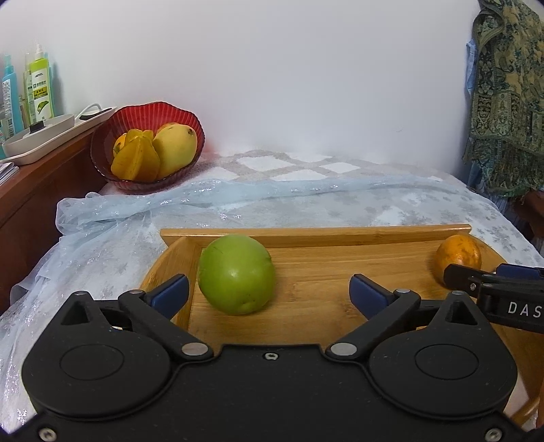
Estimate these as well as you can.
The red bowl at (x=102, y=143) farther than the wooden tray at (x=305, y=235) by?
132 millimetres
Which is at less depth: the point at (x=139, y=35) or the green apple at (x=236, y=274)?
the green apple at (x=236, y=274)
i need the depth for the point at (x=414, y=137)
575 millimetres
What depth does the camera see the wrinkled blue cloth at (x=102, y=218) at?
285 millimetres
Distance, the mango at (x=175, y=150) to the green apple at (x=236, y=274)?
287 millimetres
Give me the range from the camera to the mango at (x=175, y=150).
376 millimetres
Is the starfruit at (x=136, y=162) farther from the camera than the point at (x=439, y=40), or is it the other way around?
the point at (x=439, y=40)
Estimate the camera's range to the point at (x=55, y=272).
218 millimetres
